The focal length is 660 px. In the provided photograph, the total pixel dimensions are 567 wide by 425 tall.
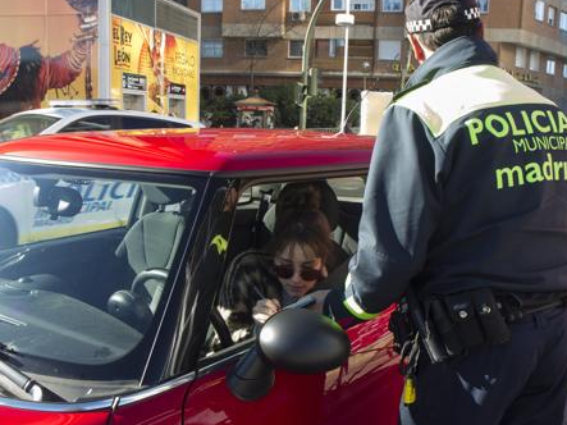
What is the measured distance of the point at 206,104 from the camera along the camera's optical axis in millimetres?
46527

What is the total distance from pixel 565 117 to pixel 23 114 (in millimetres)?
7008

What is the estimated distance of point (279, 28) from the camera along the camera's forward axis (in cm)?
4720

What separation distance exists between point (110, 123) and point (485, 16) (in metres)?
40.0

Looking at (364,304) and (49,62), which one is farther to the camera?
(49,62)

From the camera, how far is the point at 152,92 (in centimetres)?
2176

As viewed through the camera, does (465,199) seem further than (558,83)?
No

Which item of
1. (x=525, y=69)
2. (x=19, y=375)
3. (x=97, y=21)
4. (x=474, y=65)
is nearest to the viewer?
(x=19, y=375)

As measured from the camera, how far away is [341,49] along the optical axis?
155 ft

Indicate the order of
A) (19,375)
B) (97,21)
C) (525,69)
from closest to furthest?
(19,375)
(97,21)
(525,69)

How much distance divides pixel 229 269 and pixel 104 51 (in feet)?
60.3

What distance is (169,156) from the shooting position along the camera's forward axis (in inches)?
78.4

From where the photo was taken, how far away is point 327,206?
9.54 feet

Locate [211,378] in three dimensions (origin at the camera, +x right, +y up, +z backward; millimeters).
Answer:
(-185, -428, -1717)

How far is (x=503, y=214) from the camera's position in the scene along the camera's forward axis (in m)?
1.81

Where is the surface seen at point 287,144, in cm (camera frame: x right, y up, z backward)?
(1, 25, -244)

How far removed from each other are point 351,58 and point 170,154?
46.4m

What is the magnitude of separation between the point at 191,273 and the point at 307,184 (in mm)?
1034

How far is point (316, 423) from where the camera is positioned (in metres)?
1.97

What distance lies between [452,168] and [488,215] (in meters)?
0.17

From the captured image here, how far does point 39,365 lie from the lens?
1.68 m

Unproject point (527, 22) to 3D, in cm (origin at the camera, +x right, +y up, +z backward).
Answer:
(1626, 1264, -4374)

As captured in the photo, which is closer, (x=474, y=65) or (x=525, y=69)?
(x=474, y=65)
